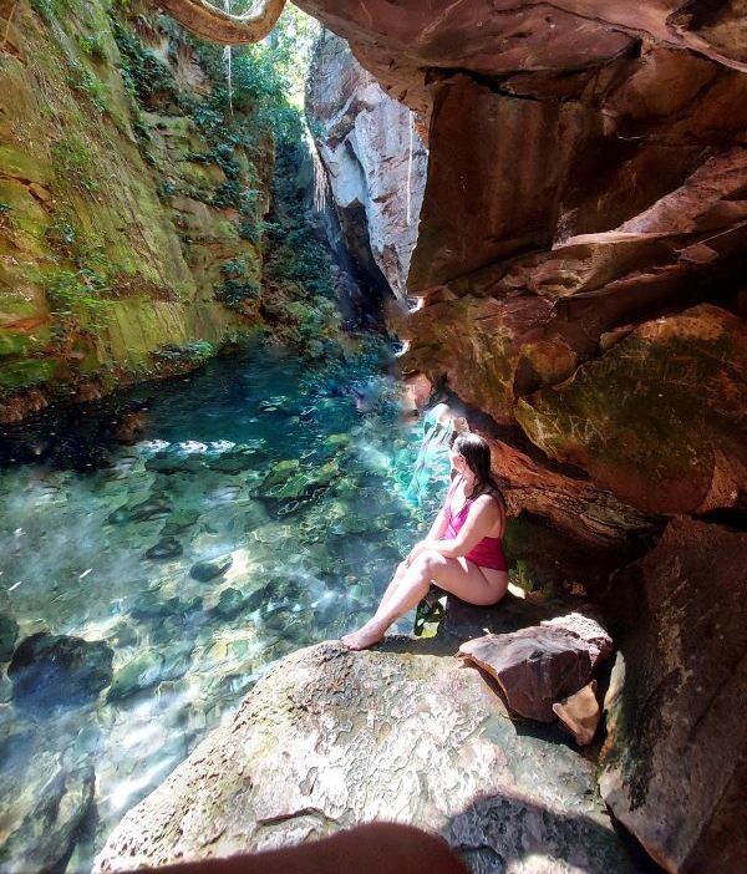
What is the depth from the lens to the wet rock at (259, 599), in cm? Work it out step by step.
Edge pixels: (270, 585), (247, 608)
Physical size parallel to the image plane: about 32.6 cm
Apparent size = sqrt((270 - 247)^2 + (608 - 585)^2) = 33 px
Focal length: about 440 px
Distance from the camera = focal length * physical size / apparent size = 440 * 32.6 / 33 = 434.7 cm
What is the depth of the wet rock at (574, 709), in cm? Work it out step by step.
Edge pixels: (562, 700), (589, 744)
Physical size parallel to the image plane: about 25.9 cm
Apparent size = sqrt((589 - 562)^2 + (744 - 700)^2) = 52 px
Distance from the camera = focal length * physical size / apparent size = 440 * 25.9 / 52 = 219.2 cm
